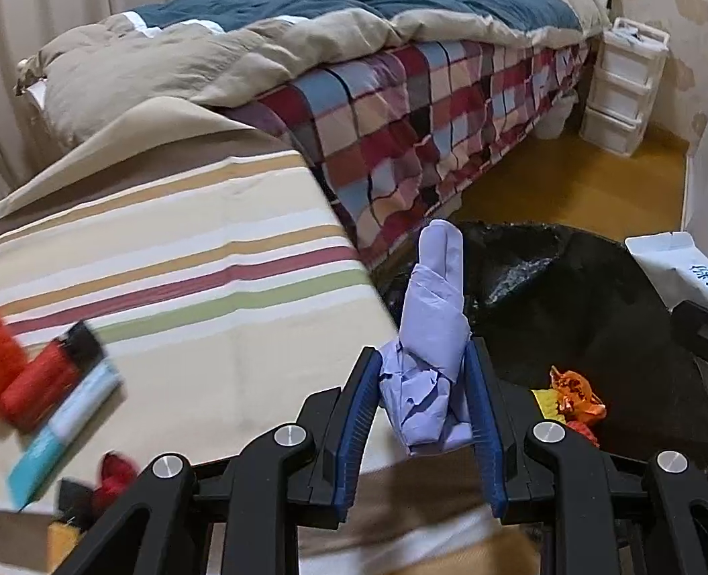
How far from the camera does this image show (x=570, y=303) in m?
0.335

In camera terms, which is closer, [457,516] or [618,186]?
[457,516]

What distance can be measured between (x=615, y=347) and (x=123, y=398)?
0.365 m

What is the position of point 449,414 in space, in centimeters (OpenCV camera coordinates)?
(2.5, 3.5, 10.5)

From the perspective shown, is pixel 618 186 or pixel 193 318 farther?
pixel 618 186

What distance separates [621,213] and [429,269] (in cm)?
140.9

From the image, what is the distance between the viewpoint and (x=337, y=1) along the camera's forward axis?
490 millimetres

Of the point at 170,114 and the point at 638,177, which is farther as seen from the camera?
the point at 638,177

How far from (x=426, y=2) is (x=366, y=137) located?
26.8cm

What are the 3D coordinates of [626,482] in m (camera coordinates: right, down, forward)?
(0.051, 0.040, 0.061)

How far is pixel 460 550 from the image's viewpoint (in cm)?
11.7

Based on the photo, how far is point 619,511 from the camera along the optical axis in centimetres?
5.8

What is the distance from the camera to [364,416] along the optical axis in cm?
9.9

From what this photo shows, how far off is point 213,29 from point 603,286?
63.1 cm

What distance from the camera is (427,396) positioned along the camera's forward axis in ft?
0.345

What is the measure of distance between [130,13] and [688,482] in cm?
123.6

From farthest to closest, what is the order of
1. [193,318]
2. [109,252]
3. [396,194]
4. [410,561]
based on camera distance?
[396,194], [109,252], [193,318], [410,561]

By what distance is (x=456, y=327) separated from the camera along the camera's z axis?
0.380 feet

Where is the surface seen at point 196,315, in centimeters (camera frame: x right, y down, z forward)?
(-8.0, 1.5, 19.9)

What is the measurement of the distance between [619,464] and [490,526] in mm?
73

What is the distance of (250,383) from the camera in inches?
6.73

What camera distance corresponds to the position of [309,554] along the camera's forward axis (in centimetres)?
12.1

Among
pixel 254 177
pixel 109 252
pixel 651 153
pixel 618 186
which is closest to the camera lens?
pixel 109 252
